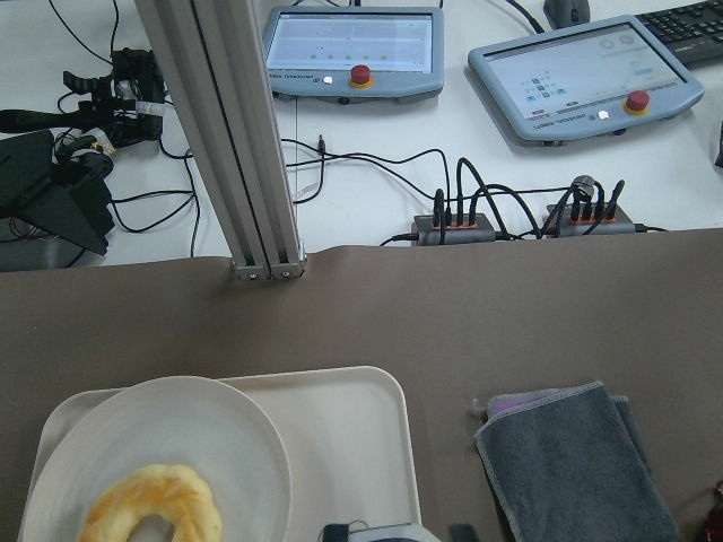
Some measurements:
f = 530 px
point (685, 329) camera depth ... 0.491 meters
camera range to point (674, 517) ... 0.406 meters
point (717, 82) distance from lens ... 0.826 meters
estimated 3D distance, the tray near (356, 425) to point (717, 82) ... 0.808 meters
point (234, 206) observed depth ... 0.437 meters
